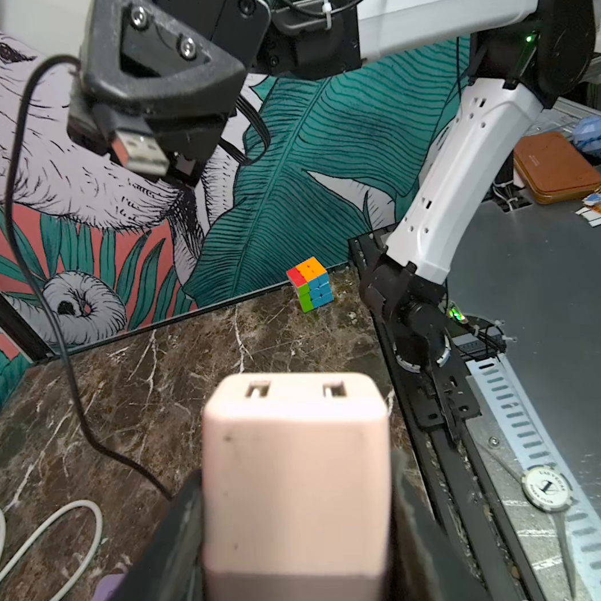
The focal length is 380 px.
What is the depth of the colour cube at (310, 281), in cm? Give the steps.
Actual size ≈ 7.4 cm
Edges: (302, 263), (321, 305)
Apparent size = √((321 − 302)² + (305 − 263)²) = 46 px
Distance = focal length × actual size / apparent size = 380 × 7.4 / 46 = 61.1 cm
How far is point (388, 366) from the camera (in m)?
0.522
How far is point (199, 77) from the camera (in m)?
0.154
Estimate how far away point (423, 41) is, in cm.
30.6
